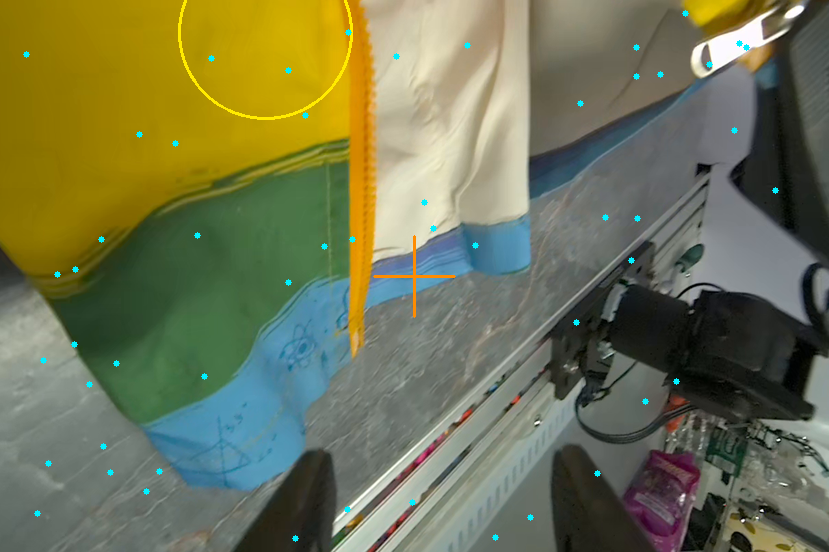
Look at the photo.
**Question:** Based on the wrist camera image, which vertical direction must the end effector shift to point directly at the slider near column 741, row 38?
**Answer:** Up, in the camera frame.

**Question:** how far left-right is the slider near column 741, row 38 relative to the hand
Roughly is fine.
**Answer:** 8 cm to the right, roughly.

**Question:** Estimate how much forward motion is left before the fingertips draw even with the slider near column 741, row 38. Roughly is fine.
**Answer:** 6 cm along the approach axis.

